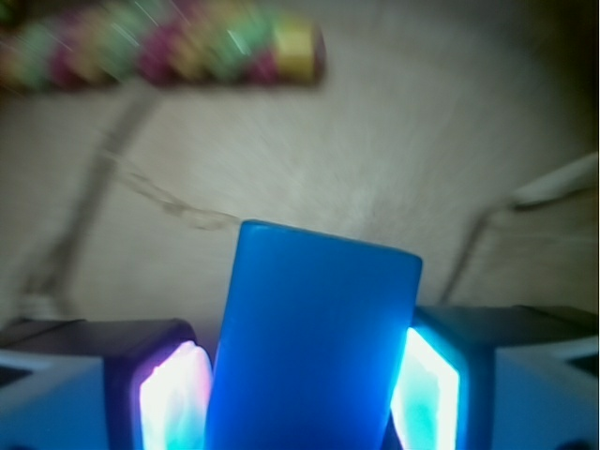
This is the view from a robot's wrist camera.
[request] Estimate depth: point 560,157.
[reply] It's 7.8 cm away.
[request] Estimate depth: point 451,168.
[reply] It's 8.2 cm away.
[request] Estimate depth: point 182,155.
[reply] It's 8.9 cm away.
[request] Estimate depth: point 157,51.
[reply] It's 7.7 cm away.
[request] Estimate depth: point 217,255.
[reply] It's 8.8 cm away.
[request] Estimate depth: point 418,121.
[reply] It's 8.3 cm away.
